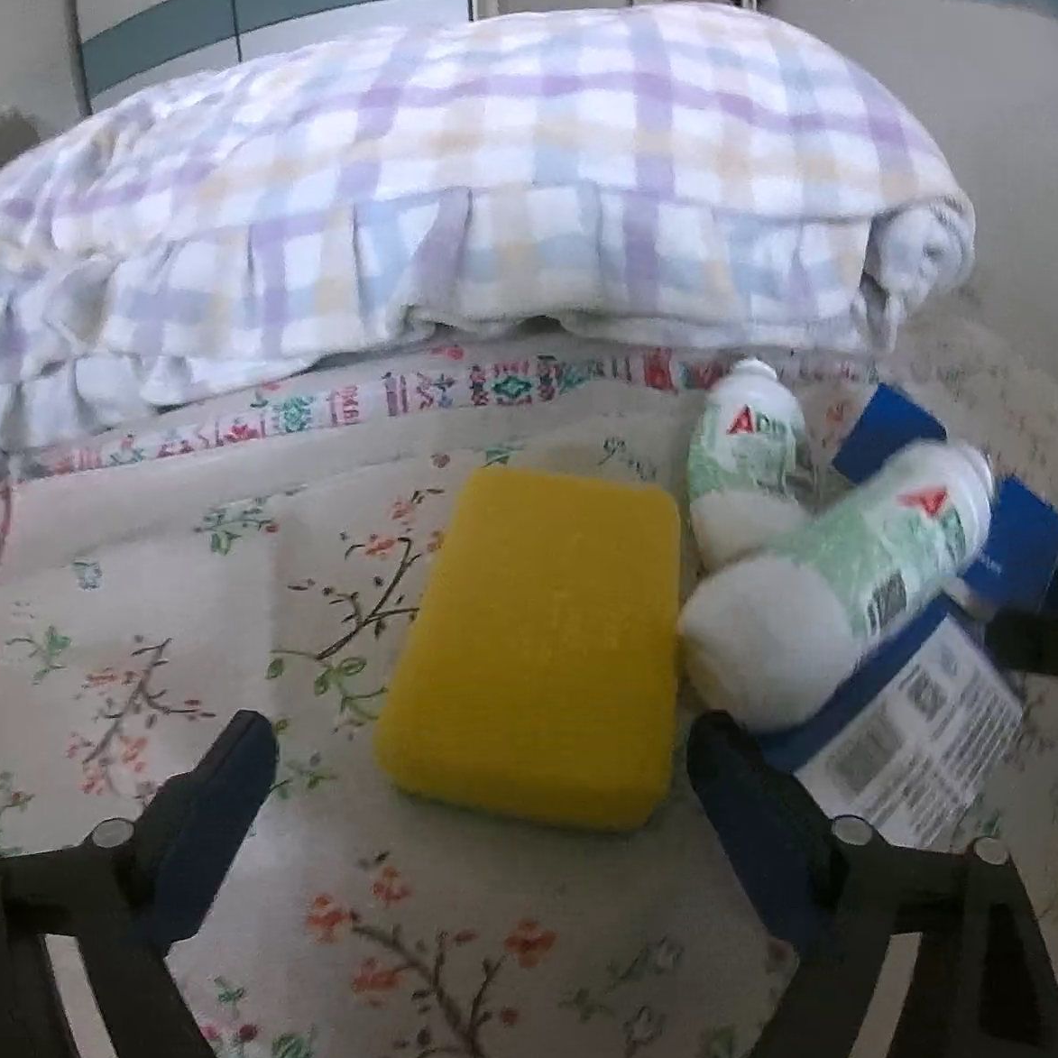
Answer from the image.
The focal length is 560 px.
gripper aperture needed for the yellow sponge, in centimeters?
about 5.6 centimeters

